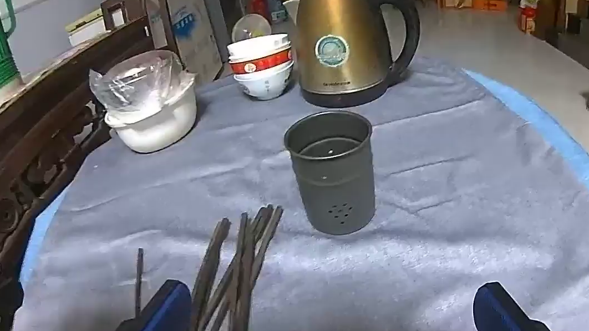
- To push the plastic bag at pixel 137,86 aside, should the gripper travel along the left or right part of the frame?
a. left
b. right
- a. left
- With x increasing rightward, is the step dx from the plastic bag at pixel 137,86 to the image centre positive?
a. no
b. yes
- b. yes
